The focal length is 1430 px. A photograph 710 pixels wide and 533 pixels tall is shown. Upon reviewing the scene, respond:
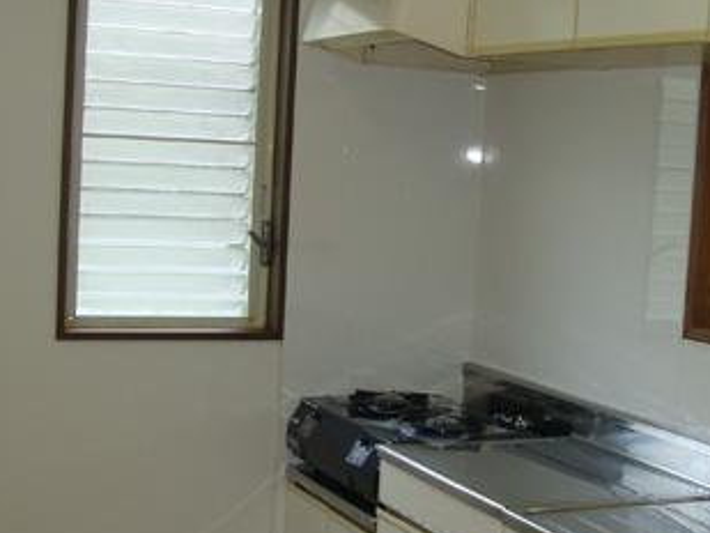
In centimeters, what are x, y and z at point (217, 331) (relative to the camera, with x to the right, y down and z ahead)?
(-39, 19, 409)

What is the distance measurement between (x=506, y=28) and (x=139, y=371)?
1.48m

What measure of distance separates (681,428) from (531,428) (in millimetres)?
588

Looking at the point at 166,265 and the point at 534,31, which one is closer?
the point at 534,31

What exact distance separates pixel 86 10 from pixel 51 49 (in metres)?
0.16

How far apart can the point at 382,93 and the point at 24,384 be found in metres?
1.32

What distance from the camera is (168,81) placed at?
4.04 metres

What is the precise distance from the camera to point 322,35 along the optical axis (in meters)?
3.82

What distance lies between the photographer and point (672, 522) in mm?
2864

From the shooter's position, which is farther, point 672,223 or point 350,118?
point 350,118

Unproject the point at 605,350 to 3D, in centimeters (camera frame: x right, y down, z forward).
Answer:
(64, 21, 361)

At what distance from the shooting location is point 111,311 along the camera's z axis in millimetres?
4052

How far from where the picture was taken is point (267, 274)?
13.6 ft

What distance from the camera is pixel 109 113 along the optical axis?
400 cm

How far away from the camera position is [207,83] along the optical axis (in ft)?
13.4

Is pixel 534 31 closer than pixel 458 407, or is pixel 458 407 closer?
pixel 534 31

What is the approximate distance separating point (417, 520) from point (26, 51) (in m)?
1.64

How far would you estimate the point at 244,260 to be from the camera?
417 centimetres

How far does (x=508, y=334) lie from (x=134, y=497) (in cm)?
117

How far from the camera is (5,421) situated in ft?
12.9

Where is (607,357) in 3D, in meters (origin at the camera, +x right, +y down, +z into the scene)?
(0.64, 0.23, 3.60)
